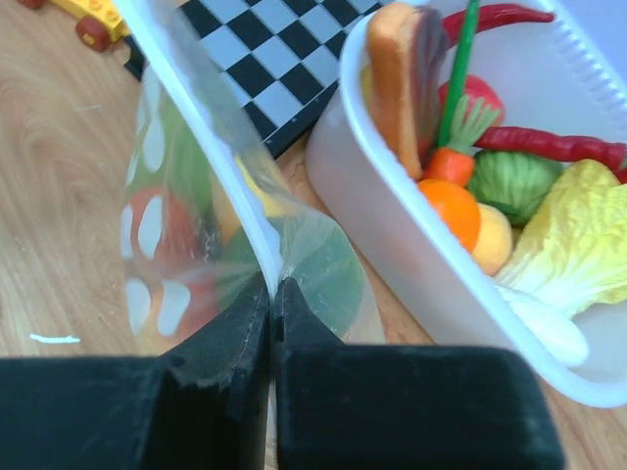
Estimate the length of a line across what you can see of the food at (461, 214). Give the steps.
True size ≈ 5.8 cm
Endpoints: (435, 179), (478, 235)
Size in the image = √((478 − 435)² + (235 − 179)²) = 71 px
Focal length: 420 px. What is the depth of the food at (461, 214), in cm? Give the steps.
Depth = focal length × true size / size in the image = 420 × 5.8 / 71 = 34.3 cm
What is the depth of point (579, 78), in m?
0.401
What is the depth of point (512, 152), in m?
0.403
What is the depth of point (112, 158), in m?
0.359
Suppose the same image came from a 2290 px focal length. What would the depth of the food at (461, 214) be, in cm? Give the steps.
Depth = focal length × true size / size in the image = 2290 × 5.8 / 71 = 187.1 cm
